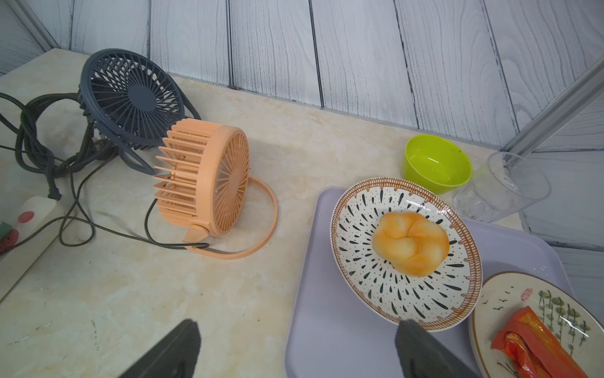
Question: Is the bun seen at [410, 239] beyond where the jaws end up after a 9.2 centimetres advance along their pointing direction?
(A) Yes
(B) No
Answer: A

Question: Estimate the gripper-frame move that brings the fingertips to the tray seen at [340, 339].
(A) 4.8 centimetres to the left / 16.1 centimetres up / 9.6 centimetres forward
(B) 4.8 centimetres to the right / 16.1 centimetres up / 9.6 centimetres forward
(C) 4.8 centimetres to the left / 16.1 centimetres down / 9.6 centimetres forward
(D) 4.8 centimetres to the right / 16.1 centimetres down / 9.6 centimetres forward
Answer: D

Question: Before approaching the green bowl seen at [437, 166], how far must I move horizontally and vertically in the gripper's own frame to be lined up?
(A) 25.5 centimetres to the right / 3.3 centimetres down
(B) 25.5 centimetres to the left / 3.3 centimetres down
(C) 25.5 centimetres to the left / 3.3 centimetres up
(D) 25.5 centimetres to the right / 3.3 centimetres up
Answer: A

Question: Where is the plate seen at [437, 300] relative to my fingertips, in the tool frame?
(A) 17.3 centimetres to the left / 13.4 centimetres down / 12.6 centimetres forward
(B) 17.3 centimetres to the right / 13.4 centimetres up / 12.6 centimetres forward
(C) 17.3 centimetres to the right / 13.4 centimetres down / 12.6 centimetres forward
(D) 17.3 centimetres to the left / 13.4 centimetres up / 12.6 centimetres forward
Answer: C

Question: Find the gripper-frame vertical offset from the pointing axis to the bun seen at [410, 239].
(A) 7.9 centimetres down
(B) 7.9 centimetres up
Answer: A

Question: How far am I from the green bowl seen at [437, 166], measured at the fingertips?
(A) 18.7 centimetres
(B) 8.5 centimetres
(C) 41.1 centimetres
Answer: C

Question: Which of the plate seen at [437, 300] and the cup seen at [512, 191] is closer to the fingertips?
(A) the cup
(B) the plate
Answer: B

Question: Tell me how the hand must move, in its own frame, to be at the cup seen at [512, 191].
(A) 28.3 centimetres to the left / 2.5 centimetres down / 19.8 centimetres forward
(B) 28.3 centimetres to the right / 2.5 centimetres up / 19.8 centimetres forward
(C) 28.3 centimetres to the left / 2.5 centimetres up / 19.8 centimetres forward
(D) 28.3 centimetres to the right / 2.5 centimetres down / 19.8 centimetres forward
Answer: D

